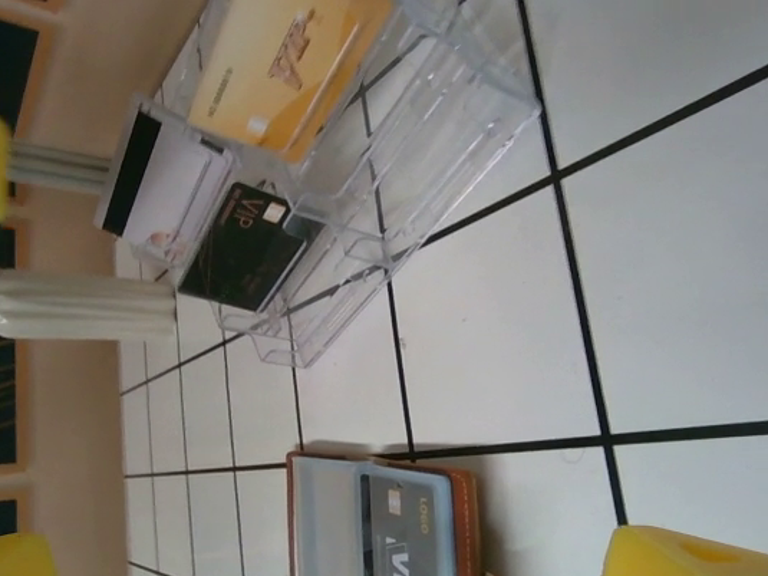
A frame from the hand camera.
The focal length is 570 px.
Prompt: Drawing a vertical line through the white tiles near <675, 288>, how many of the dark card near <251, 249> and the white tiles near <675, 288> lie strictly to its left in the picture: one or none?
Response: One

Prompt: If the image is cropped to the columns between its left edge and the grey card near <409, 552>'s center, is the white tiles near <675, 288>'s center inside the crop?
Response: No

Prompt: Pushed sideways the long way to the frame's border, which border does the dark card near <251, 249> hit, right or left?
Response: Right

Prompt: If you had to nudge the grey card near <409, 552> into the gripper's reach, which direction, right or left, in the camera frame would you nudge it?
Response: Left

